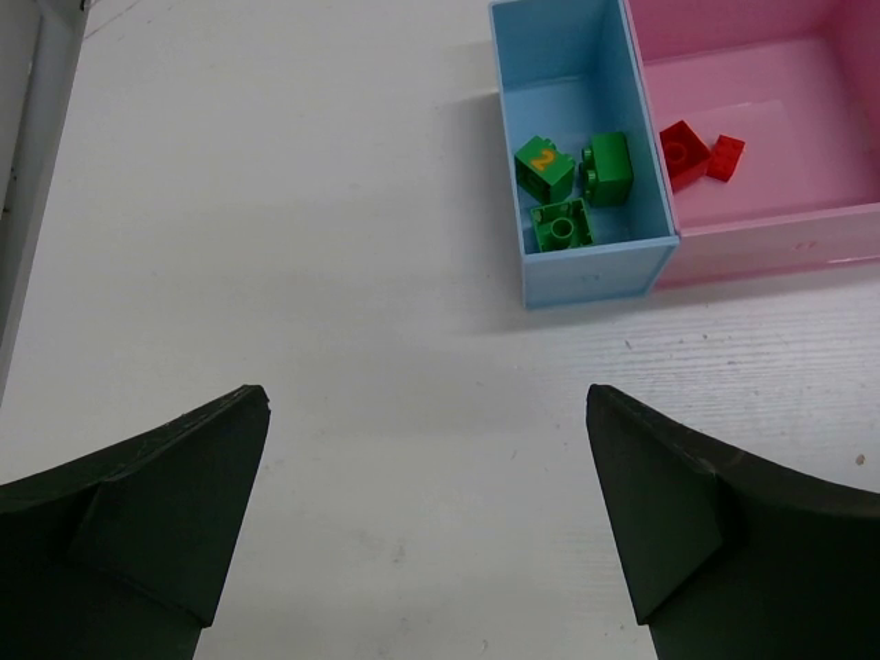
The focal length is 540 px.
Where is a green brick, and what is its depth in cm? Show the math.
Pixel: (545, 171)
Endpoints: (520, 148), (569, 192)
Size in pixels = sqrt((569 - 520)^2 + (192 - 148)^2) = 66 px
Actual size: about 4.0 cm
Distance = focal length * actual size / size in pixels = 540 * 4.0 / 66 = 32.7 cm
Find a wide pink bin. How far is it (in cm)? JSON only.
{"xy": [777, 74], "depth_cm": 34.5}
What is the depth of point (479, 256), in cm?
34.5
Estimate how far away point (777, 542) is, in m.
0.06
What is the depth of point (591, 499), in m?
0.29
